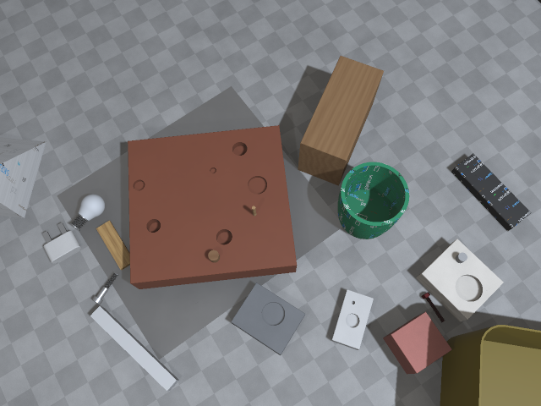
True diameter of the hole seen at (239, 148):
2.0 cm
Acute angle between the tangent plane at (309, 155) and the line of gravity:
0°
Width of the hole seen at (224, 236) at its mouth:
2.0 cm
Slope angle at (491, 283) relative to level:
0°
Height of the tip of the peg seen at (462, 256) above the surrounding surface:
1.1 cm
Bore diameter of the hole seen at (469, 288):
3.3 cm
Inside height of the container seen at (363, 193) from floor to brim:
7.3 cm
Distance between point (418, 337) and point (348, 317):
8.7 cm
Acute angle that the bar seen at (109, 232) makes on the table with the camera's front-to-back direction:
32°
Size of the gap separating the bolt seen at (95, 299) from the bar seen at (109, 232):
0.7 cm
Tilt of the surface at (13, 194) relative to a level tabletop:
90°
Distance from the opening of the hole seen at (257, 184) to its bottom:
0.6 cm
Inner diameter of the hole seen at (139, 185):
1.5 cm
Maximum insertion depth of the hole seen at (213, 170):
0.4 cm
